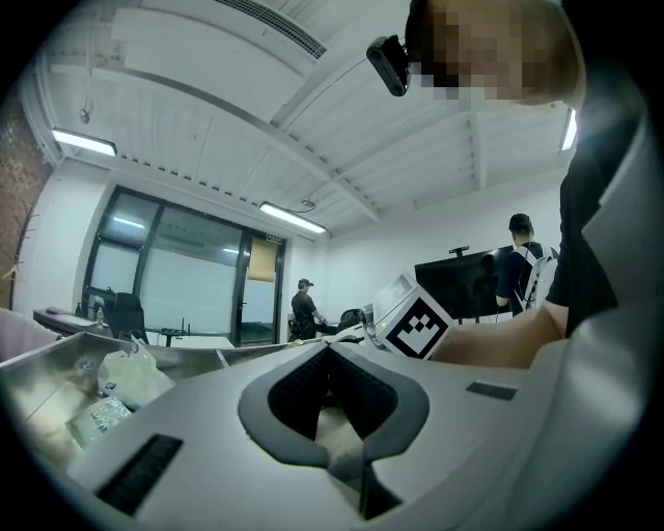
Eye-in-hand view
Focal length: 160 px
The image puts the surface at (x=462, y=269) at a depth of 1.60 m.
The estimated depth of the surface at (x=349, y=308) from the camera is 2.94 m.
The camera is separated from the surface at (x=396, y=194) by 2.37 m.
